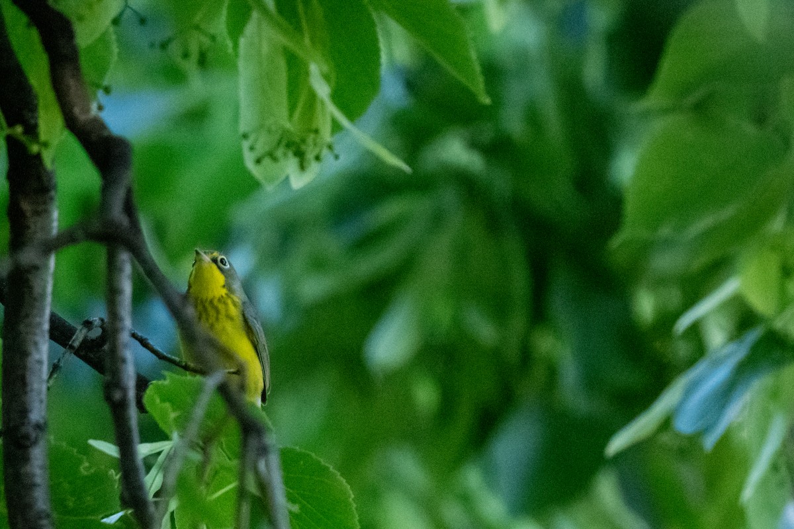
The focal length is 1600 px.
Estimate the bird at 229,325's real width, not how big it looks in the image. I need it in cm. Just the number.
4.5
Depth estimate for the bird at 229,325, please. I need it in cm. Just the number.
89.3
